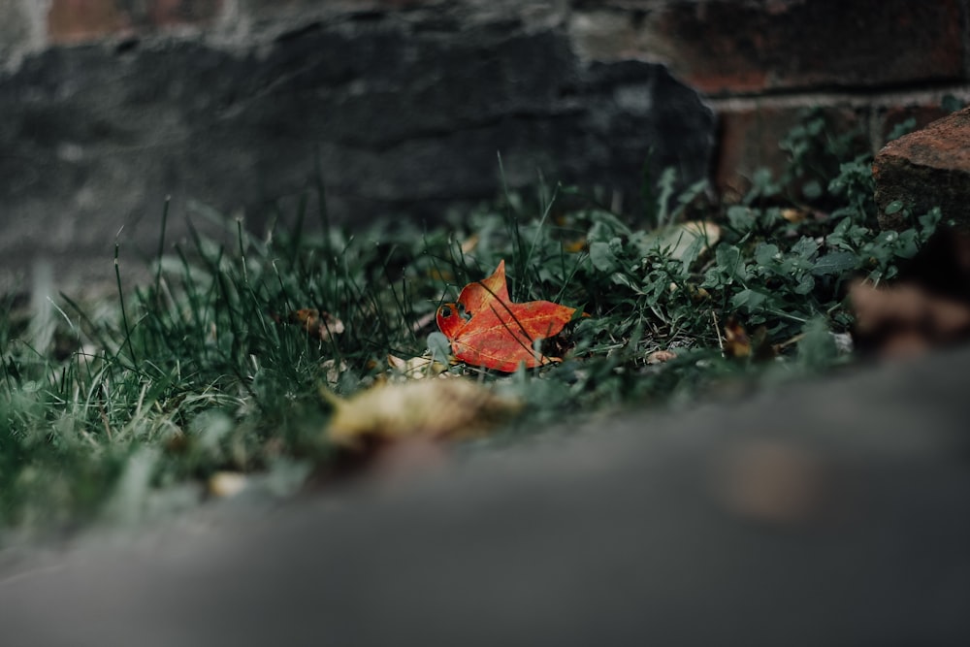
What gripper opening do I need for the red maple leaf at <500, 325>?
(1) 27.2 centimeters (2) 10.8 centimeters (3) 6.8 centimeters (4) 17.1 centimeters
3
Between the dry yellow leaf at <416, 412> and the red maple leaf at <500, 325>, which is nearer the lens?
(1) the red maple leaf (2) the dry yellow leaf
2
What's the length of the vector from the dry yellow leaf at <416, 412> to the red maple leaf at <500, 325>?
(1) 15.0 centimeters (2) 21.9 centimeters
1
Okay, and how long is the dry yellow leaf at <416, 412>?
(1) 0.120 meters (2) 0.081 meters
2
